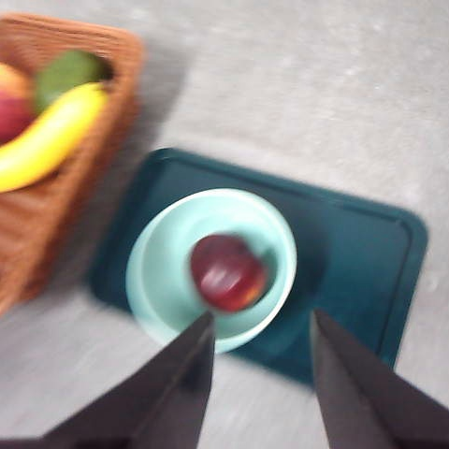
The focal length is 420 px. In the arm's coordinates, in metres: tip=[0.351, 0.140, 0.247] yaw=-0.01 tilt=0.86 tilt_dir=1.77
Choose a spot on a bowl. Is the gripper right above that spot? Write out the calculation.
Bowl: pixel (165, 271)
Going straight down, the gripper lands at: (326, 391)
Error right in the image ≈ -0.118 m
Error up in the image ≈ 0.084 m
Image right, in the arm's axes = (cos(yaw), sin(yaw)) = (cos(-0.01), sin(-0.01)) = (1.000, -0.010)
Image up, in the arm's axes = (-sin(yaw), cos(yaw)) = (0.010, 1.000)
Move = error right * image right + error up * image up = -0.118 * (1.000, -0.010) + 0.084 * (0.010, 1.000) = (-0.117, 0.085) m
Target = tip + move = (0.351, 0.140) + (-0.117, 0.085) = (0.234, 0.225) m
Length of the move = sqrt((-0.117)^2 + 0.085^2) = 0.145 m
Lined up (within 0.02 m)? 0.145 >= 0.02, so no
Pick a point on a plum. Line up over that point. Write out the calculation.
Plum: pixel (227, 271)
Going straight down, the gripper lands at: (326, 391)
Error right in the image ≈ -0.060 m
Error up in the image ≈ 0.072 m
Image right, in the arm's axes = (cos(yaw), sin(yaw)) = (cos(-0.01), sin(-0.01)) = (1.000, -0.010)
Image up, in the arm's axes = (-sin(yaw), cos(yaw)) = (0.010, 1.000)
Move = error right * image right + error up * image up = -0.060 * (1.000, -0.010) + 0.072 * (0.010, 1.000) = (-0.059, 0.073) m
Target = tip + move = (0.351, 0.140) + (-0.059, 0.073) = (0.292, 0.213) m
Length of the move = sqrt((-0.059)^2 + 0.073^2) = 0.094 m
Lined up to begin with (within 0.02 m)? 0.094 >= 0.02, so no
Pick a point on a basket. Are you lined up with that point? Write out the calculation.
Basket: pixel (10, 235)
Going straight down, the gripper lands at: (326, 391)
Error right in the image ≈ -0.288 m
Error up in the image ≈ 0.137 m
Image right, in the arm's axes = (cos(yaw), sin(yaw)) = (cos(-0.01), sin(-0.01)) = (1.000, -0.010)
Image up, in the arm's axes = (-sin(yaw), cos(yaw)) = (0.010, 1.000)
Move = error right * image right + error up * image up = -0.288 * (1.000, -0.010) + 0.137 * (0.010, 1.000) = (-0.287, 0.140) m
Target = tip + move = (0.351, 0.140) + (-0.287, 0.140) = (0.064, 0.280) m
Length of the move = sqrt((-0.287)^2 + 0.140^2) = 0.319 m
Lined up (within 0.02 m)? 0.319 >= 0.02, so no
